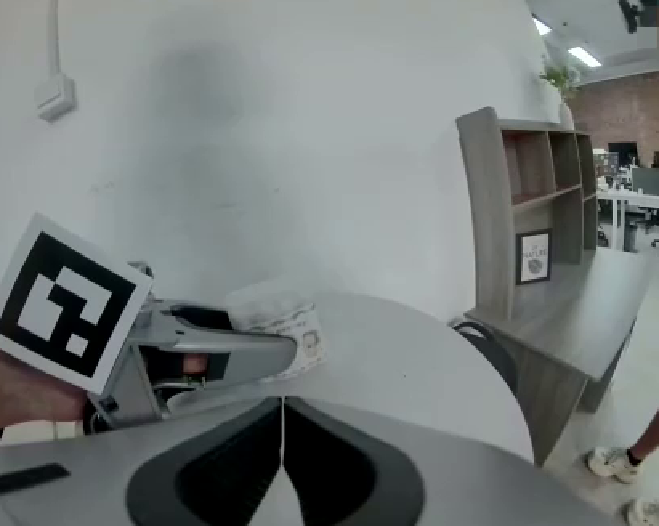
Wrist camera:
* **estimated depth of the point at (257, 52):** 444 millimetres
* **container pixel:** (292, 326)
